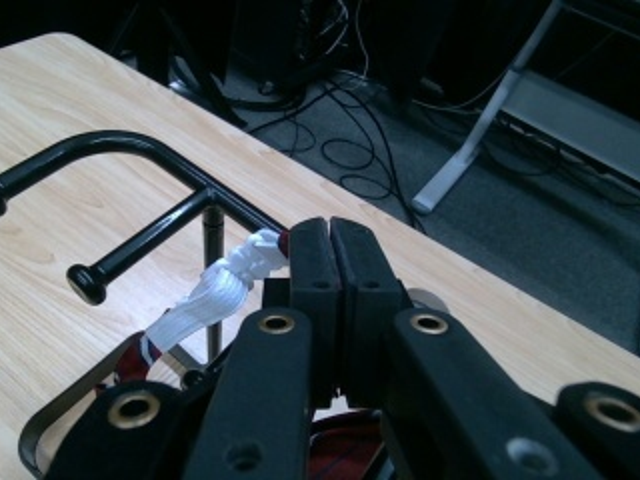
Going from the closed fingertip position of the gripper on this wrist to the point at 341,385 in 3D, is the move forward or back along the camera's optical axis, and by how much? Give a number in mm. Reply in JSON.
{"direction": "back", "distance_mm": 26}

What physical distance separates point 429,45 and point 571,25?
475 mm

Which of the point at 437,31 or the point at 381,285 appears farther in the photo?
the point at 437,31

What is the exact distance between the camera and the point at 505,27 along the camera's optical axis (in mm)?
1596

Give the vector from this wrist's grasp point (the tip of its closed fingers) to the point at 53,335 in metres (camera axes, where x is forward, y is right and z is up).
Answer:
(0.170, -0.184, -0.056)

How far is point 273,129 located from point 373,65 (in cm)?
56.9

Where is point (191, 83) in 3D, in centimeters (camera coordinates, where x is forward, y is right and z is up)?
(149.4, -45.4, 55.2)

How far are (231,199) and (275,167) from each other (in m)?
0.311

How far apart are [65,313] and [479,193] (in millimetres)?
1474

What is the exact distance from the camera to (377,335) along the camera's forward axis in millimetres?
82

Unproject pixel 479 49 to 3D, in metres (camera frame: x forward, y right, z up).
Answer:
(1.691, 0.602, 0.728)

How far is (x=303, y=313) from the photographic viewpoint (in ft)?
0.267

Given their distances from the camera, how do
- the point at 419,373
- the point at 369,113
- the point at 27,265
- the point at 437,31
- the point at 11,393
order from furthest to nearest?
the point at 369,113 → the point at 437,31 → the point at 27,265 → the point at 11,393 → the point at 419,373

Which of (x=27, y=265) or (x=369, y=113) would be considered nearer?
(x=27, y=265)

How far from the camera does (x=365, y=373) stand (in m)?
0.084

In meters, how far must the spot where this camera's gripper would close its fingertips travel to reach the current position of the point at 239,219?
0.037

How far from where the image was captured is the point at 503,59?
1.648 m

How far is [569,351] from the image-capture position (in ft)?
1.228

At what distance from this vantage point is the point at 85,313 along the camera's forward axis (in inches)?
11.73

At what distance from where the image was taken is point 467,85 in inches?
70.32

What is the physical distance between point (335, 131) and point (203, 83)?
0.502 metres

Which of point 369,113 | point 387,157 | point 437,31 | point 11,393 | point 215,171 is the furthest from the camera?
point 369,113

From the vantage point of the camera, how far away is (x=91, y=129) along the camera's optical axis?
422mm

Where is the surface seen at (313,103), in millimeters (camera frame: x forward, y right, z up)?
(1704, -30, 537)

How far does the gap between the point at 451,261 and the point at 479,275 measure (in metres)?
0.027

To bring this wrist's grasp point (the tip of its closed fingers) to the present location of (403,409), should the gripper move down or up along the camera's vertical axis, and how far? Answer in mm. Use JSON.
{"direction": "down", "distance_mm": 19}

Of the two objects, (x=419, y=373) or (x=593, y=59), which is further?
(x=593, y=59)
